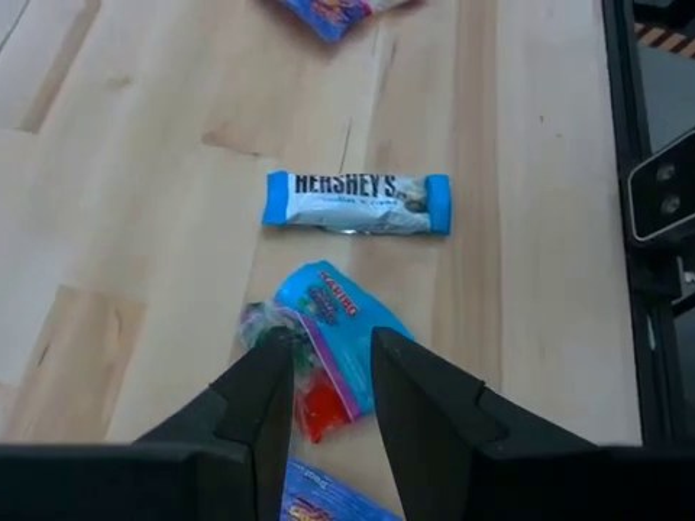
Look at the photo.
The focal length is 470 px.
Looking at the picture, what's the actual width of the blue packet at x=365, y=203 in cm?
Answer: 3.0 centimeters
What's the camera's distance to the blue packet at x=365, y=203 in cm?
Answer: 23.2 centimeters
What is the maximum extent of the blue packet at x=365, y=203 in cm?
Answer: 9.4 centimeters
